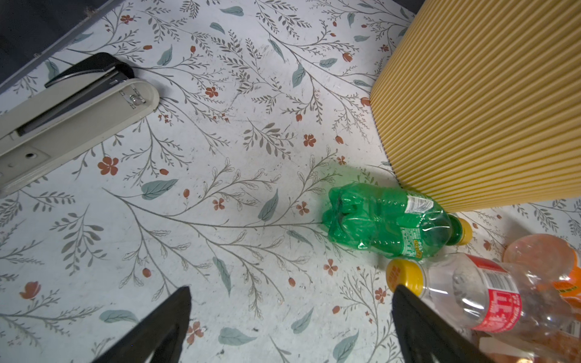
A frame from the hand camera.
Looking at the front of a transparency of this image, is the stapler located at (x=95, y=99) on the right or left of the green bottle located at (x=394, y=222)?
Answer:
left
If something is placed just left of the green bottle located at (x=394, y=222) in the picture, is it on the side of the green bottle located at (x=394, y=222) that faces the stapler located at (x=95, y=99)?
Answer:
yes
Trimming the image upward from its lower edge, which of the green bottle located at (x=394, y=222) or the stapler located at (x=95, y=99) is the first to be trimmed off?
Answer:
the green bottle
